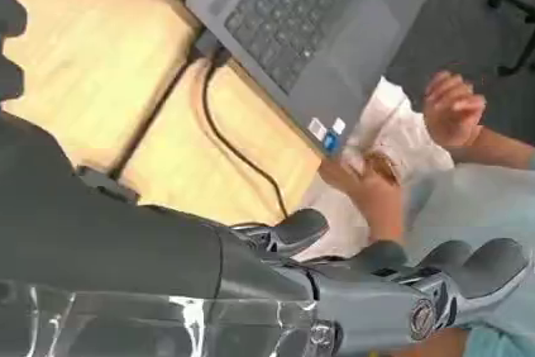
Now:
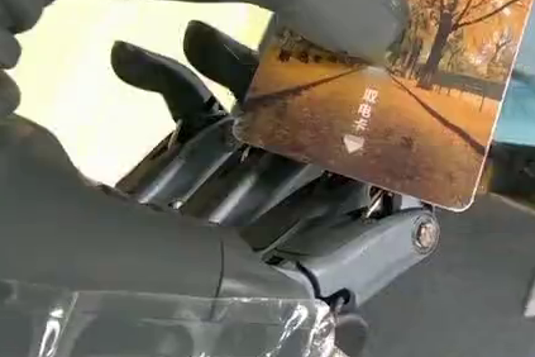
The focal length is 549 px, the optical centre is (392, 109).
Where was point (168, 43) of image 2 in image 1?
hidden
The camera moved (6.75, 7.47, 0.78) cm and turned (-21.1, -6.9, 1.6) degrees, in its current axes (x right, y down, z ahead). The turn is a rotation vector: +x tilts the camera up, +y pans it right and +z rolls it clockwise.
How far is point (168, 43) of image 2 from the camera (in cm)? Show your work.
In image 1: hidden, so can't triangulate
Depth ≈ 52.6 cm
